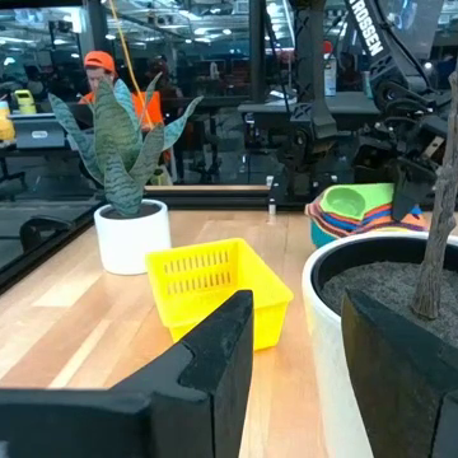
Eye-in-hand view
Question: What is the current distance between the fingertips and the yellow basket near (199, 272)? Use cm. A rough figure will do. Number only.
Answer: 37

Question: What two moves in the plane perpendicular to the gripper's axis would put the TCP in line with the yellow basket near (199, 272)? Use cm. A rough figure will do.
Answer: left 8, then down 15

